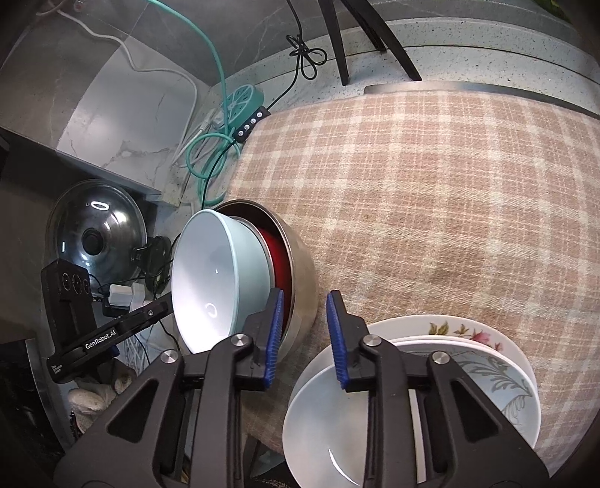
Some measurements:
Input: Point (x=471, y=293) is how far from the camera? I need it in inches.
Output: 5.1
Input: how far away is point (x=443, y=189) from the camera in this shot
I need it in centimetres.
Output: 15.7
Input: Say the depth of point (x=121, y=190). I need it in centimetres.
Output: 44.6
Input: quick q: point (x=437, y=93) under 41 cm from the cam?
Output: Yes
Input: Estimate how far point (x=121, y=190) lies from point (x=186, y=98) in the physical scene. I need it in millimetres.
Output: 279
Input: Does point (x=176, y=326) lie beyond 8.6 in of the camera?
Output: Yes
